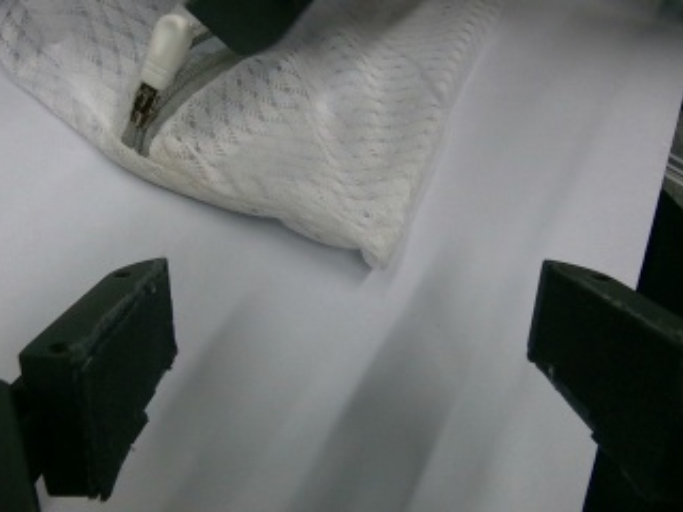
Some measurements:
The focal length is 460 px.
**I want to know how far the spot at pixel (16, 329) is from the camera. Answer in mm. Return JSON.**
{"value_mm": 111}

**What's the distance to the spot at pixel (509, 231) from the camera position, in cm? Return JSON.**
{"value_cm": 16.1}

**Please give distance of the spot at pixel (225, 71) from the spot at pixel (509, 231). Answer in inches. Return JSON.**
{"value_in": 4.4}

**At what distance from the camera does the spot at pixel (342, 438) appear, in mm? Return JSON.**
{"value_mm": 118}

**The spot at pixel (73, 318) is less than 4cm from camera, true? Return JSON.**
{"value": false}

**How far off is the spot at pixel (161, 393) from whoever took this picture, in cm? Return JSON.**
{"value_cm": 11.3}

